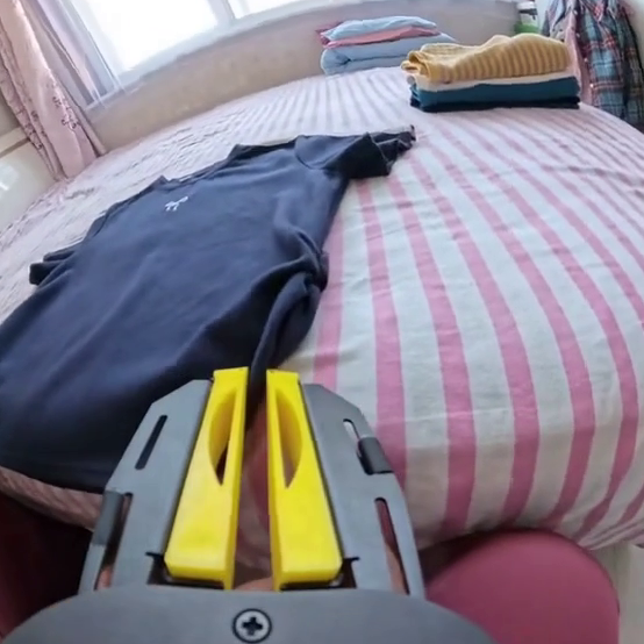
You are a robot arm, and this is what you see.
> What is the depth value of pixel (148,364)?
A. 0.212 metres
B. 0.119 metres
A
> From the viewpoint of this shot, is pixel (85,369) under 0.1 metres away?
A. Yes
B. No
B
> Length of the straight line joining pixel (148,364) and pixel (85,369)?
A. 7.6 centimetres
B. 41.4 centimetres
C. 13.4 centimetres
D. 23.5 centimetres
A
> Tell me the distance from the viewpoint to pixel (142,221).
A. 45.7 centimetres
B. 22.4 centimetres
A
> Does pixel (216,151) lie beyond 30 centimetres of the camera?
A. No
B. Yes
B
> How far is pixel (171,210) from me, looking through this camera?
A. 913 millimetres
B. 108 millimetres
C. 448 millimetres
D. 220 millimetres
C
